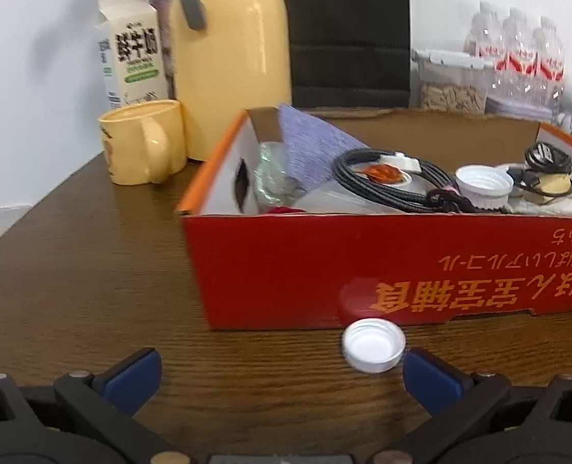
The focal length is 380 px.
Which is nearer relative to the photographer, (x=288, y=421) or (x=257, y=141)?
(x=288, y=421)

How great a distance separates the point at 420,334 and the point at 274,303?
0.081 metres

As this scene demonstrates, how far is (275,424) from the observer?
150 millimetres

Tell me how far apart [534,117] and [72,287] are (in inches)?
24.85

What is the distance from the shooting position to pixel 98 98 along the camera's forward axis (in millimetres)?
650

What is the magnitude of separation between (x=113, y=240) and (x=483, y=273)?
0.274 meters

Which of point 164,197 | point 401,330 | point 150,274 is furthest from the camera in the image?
point 164,197

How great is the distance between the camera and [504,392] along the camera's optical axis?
3.02 inches

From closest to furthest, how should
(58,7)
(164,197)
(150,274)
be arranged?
(150,274), (164,197), (58,7)

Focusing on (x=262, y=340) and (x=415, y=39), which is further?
(x=415, y=39)

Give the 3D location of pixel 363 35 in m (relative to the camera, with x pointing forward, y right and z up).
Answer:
(0.477, 0.108, 0.278)

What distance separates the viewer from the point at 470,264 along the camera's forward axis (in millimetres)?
169

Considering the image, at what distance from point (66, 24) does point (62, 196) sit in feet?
1.452

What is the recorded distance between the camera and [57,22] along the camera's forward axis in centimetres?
56.9

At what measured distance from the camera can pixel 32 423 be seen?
0.194ft

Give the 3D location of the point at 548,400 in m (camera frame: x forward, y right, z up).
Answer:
(0.068, 0.063, -0.039)

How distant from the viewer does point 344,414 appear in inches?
5.97

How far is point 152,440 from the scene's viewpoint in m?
0.062

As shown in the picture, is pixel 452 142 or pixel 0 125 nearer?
pixel 452 142

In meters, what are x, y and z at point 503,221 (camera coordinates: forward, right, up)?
(0.155, 0.100, 0.006)

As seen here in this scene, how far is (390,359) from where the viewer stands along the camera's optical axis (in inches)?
6.56

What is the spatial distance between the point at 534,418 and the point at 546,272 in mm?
141

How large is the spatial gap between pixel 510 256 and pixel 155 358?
16.8 cm
